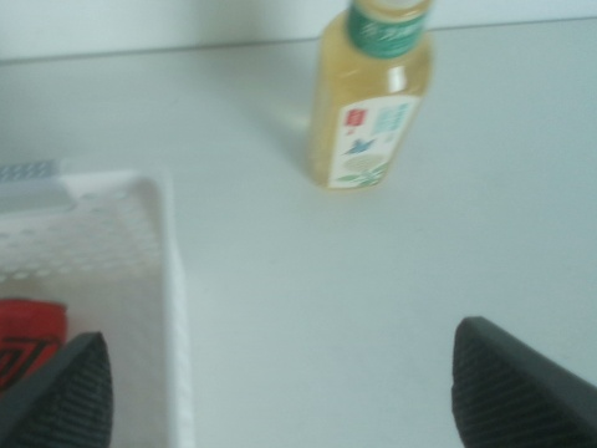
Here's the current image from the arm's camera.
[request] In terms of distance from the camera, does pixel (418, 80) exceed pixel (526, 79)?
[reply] no
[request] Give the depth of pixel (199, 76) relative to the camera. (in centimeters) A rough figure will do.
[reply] From the lens, pixel (199, 76) is about 47cm away.
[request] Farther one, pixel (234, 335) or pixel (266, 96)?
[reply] Looking at pixel (234, 335) and pixel (266, 96), the one further back is pixel (266, 96).
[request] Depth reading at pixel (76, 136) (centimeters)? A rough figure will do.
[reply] From the viewpoint of this photo, pixel (76, 136) is 45cm away.
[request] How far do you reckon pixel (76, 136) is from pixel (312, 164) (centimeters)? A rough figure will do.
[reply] In the real scene, pixel (76, 136) and pixel (312, 164) are separated by 19cm, point to point.
